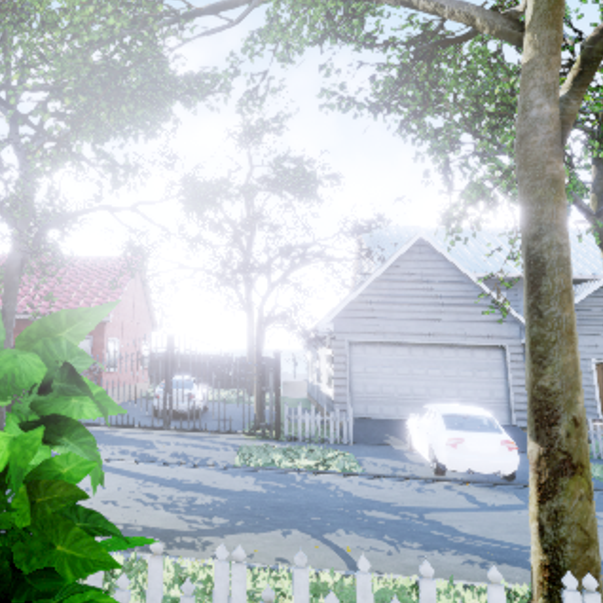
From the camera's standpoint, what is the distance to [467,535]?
34.9 ft

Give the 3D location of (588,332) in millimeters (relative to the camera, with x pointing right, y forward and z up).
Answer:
(10997, 27123, -850)

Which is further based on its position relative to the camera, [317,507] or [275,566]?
[317,507]

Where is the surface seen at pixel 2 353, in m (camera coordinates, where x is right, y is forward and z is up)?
(-1.11, 2.16, -0.19)

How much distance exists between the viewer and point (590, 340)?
2709 cm

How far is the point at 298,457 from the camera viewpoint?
53.5 feet

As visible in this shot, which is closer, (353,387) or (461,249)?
(353,387)

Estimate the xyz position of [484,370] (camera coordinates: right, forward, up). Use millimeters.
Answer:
(5656, 21844, -1966)

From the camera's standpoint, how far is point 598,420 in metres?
26.9

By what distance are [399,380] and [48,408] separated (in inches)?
761

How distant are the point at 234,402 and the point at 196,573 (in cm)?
2461

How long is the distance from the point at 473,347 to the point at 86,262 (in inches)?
712

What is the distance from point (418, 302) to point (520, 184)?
1500 centimetres

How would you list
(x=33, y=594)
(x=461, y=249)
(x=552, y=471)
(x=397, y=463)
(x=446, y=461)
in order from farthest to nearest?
(x=461, y=249) → (x=397, y=463) → (x=446, y=461) → (x=552, y=471) → (x=33, y=594)

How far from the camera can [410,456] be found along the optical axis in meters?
18.0

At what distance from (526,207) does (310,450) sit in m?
12.0

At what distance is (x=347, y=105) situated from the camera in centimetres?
1453

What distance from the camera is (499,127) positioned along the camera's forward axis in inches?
755

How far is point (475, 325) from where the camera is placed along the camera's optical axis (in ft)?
71.7

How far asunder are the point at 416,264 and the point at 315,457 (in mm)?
8335

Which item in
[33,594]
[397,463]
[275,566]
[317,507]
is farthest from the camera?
[397,463]

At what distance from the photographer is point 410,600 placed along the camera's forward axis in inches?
298

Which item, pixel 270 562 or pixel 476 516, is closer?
pixel 270 562
